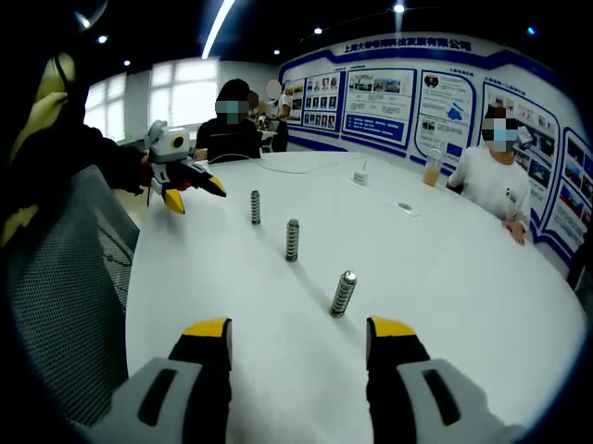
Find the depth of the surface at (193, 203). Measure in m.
0.384
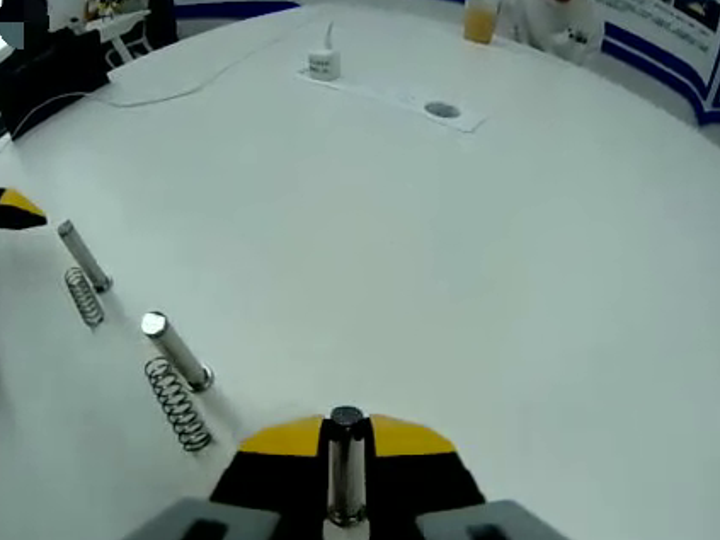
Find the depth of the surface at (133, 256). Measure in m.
0.222
